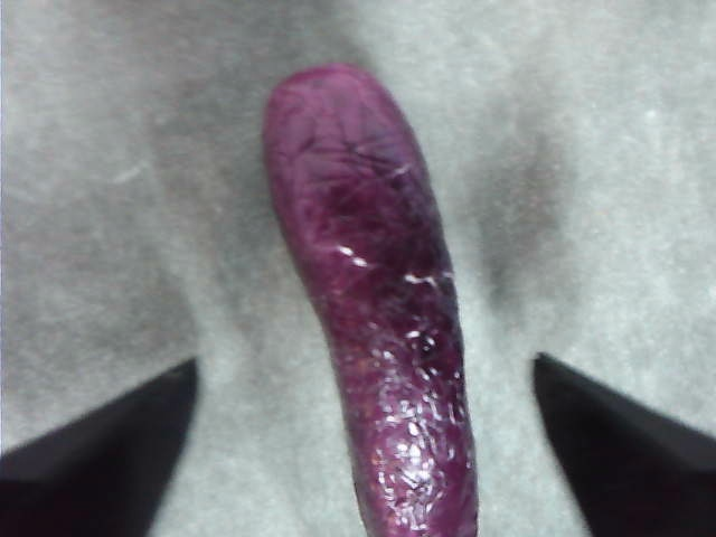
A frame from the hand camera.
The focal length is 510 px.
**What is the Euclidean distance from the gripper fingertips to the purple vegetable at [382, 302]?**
1.0 inches

